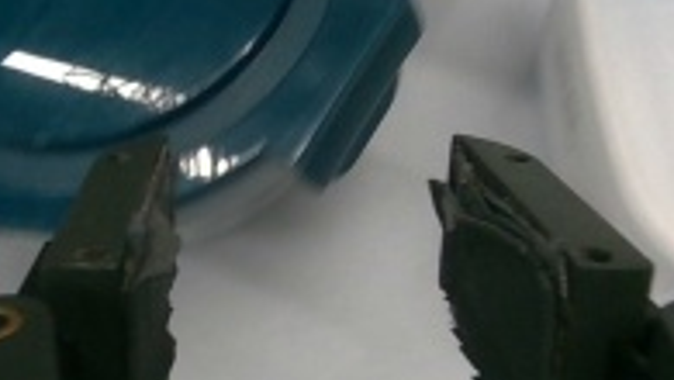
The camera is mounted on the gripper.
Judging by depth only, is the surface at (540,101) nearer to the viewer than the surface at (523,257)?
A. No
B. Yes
A. No
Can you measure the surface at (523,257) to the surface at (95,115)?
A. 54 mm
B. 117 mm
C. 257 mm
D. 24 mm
B. 117 mm
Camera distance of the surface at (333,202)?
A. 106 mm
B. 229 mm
B. 229 mm
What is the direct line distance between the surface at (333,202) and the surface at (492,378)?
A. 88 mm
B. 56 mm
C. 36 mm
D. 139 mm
D. 139 mm
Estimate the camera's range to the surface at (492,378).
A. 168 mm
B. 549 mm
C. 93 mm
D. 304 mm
C. 93 mm
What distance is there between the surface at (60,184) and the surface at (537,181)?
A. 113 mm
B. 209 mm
A. 113 mm
